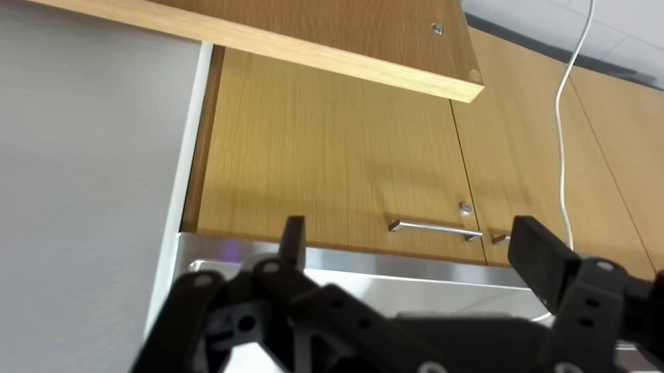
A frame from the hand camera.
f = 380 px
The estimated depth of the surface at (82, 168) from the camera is 20.6 centimetres.
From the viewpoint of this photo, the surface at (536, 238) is 13.9 centimetres away.
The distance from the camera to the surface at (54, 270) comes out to 18.2 centimetres.
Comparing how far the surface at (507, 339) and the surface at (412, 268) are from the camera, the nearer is the surface at (507, 339).
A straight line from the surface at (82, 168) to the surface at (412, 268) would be 49.5 centimetres long.
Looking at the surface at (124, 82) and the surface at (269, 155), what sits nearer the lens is the surface at (124, 82).
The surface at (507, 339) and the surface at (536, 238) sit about 6.3 centimetres from each other.
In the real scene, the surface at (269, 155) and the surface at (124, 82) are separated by 39.5 centimetres, point to point.
